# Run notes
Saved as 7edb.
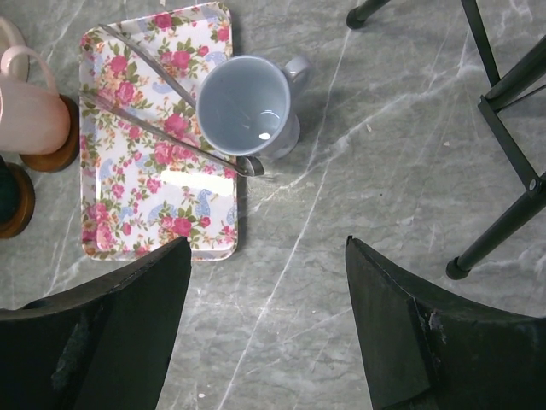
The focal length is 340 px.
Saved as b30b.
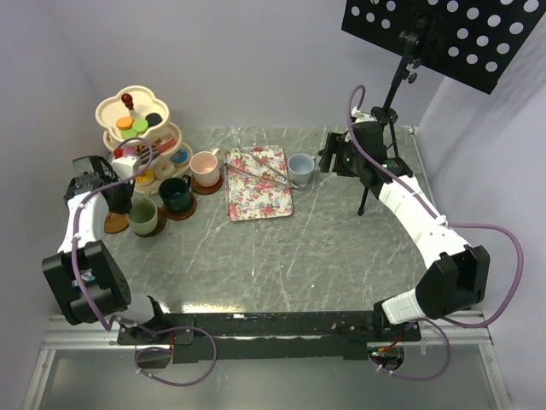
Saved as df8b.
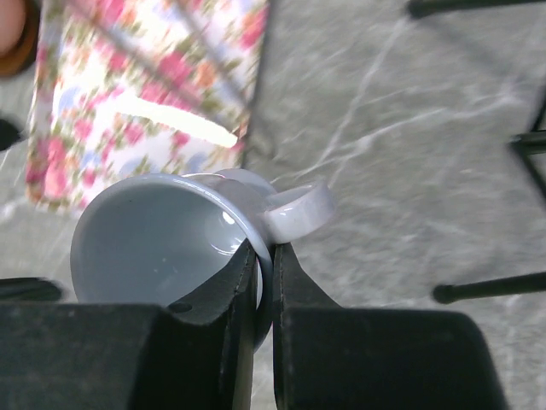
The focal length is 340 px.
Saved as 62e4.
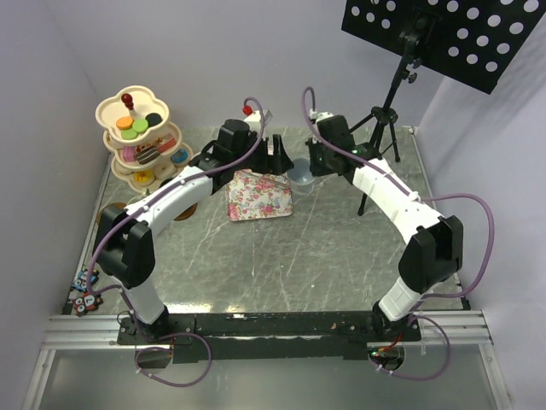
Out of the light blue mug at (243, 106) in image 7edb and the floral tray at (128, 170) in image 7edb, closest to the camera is the light blue mug.
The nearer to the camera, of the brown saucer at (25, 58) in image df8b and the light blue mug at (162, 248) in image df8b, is the light blue mug.
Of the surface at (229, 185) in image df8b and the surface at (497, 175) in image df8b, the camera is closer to the surface at (229, 185) in image df8b.
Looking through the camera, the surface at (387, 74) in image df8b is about 32 cm away.
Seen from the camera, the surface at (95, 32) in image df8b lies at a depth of 33 cm.
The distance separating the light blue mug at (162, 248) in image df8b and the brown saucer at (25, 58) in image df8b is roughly 31 cm.
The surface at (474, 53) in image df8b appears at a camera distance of 31 cm.
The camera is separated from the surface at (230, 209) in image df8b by 12 cm.
